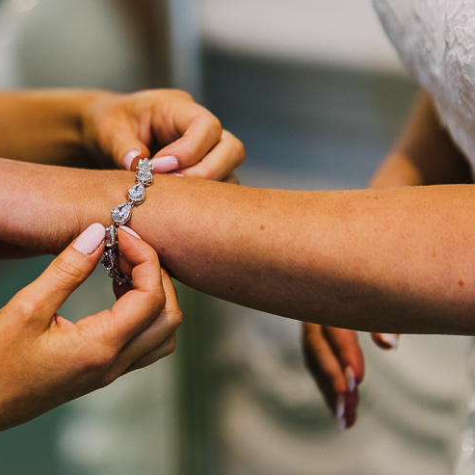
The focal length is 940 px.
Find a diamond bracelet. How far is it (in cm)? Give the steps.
Pixel: (123, 218)
Endpoints: (108, 276), (145, 158)
Apparent size = √((145 − 108)² + (276 − 158)²) = 124 px
Real size ≈ 6.3 cm
Depth = focal length × real size ÷ apparent size = 940 × 6.3 ÷ 124 = 47.8 cm
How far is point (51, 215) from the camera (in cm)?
47.9
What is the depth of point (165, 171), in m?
0.504
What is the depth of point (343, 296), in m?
0.448
